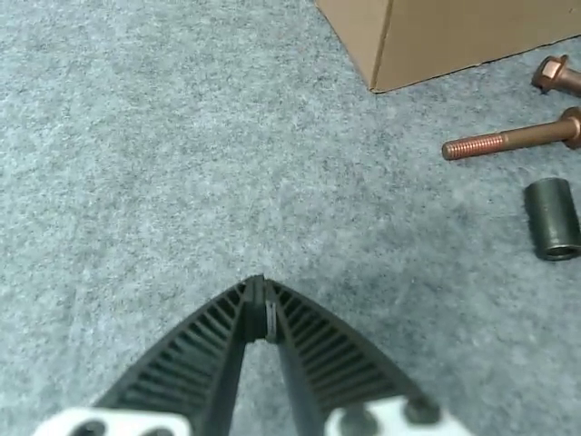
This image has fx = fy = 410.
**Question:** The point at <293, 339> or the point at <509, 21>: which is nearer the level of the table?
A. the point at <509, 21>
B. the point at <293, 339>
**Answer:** A.

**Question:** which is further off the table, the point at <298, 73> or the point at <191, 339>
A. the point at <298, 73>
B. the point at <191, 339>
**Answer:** B.

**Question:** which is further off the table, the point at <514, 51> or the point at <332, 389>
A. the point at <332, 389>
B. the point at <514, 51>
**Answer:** A.

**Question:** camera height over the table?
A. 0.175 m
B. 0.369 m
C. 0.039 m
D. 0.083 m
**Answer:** A.

